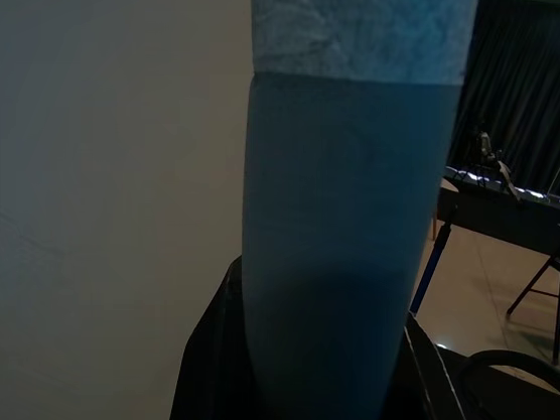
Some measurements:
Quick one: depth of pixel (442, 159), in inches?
2.2 in from the camera.

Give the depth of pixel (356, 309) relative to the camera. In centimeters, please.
Estimated at 5.7 cm.

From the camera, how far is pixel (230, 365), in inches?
It's about 2.5 in away.

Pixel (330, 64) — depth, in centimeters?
Depth: 4.9 cm.

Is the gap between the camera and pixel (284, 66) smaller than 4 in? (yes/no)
yes

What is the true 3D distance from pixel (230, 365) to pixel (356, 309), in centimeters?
Somewhere around 2.2 cm.

